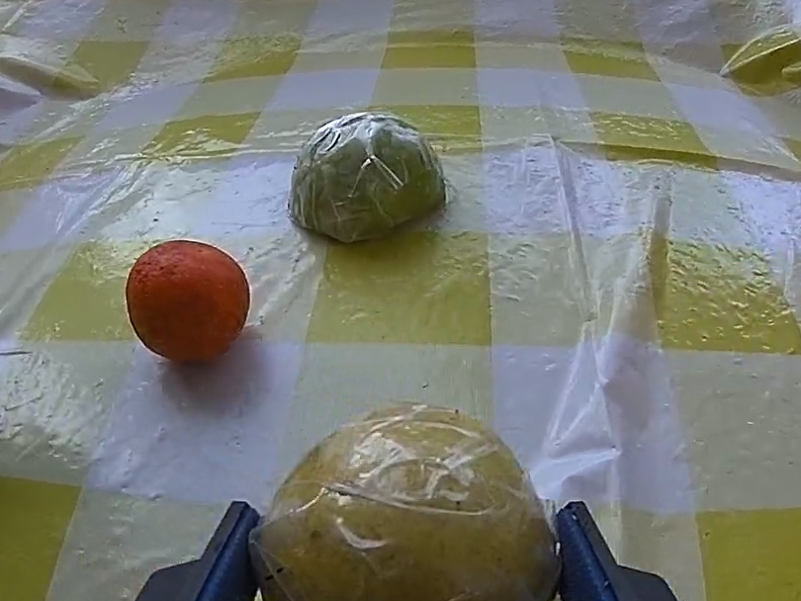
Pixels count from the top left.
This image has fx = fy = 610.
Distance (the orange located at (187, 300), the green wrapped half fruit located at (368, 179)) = 3.0in
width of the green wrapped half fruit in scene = 2.2in
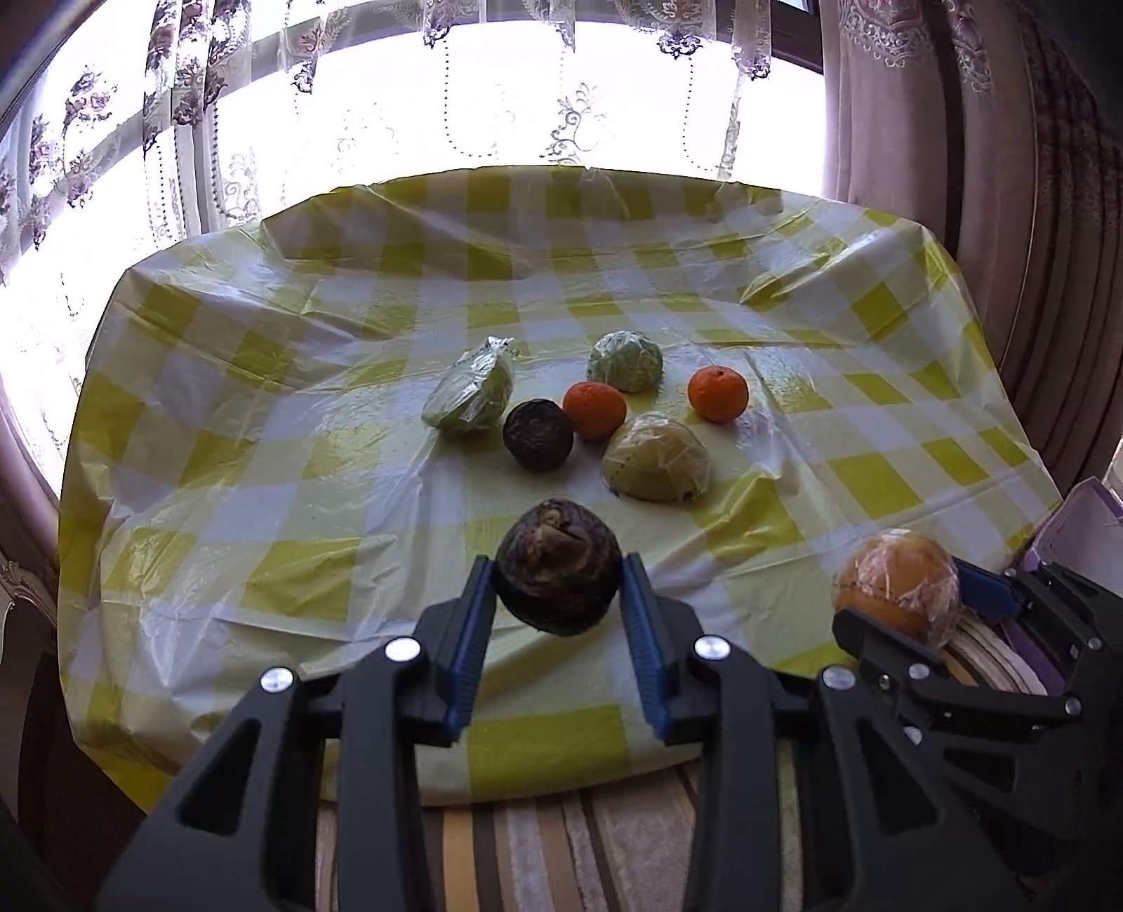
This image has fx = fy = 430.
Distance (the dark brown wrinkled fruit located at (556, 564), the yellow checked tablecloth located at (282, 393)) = 12.9in
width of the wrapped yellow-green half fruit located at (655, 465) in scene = 2.2in
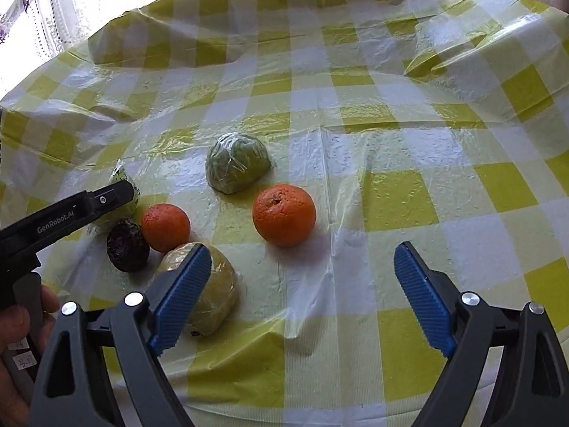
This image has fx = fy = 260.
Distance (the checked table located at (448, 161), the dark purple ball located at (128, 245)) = 10.7in
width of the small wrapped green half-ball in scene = 2.2in
